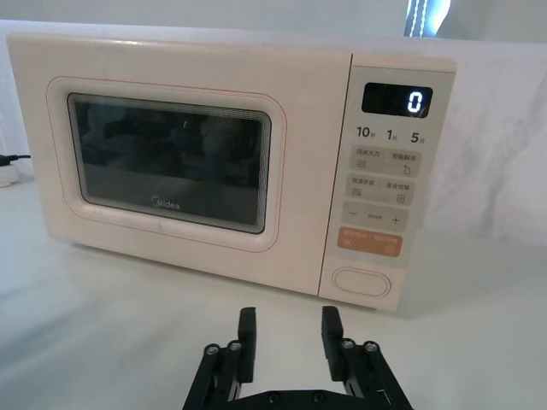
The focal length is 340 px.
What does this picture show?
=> A pale pink Midea microwave sits on a white surface, with the two black jaws of a gripper in front of it.
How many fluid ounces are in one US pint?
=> 16 fluid ounces
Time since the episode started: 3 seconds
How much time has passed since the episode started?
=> 3 seconds
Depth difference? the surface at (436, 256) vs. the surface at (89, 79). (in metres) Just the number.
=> 0.158
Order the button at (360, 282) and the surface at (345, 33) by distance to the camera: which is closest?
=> button at (360, 282)
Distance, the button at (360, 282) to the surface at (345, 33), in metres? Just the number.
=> 0.494
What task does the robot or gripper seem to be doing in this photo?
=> It seems to be approaching a kitchen appliance, perhaps to operate it.
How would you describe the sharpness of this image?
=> Slightly soft and hazy
